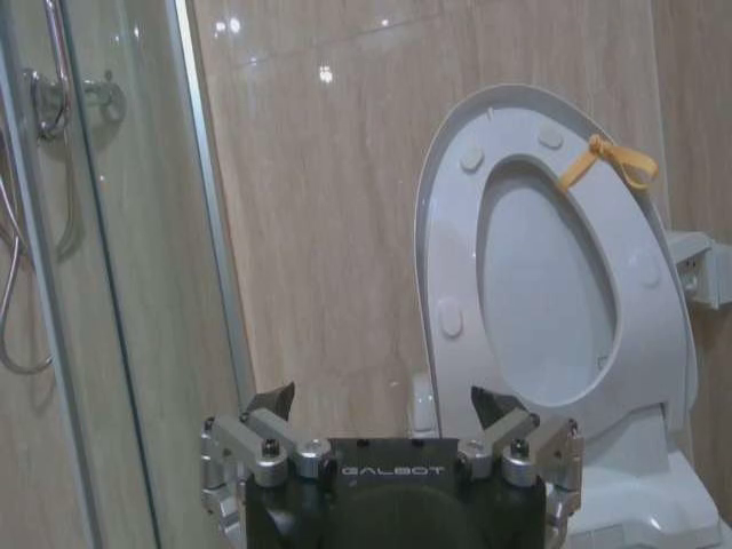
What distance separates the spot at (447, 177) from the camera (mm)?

591 millimetres

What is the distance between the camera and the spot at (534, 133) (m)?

0.586 metres

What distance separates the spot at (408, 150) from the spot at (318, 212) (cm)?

23.2 centimetres

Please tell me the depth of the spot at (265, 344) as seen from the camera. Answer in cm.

88.0 centimetres

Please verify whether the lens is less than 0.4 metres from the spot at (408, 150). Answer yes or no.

no

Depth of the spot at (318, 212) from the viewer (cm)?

86.1 centimetres

